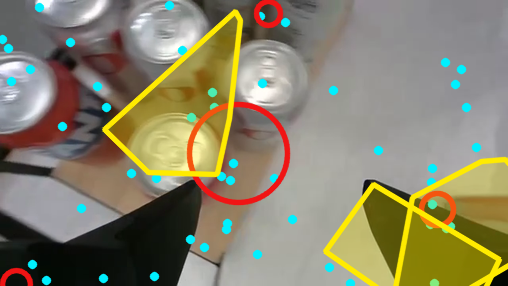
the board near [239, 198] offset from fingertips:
2.9 cm left, 9.2 cm down, 14.5 cm forward
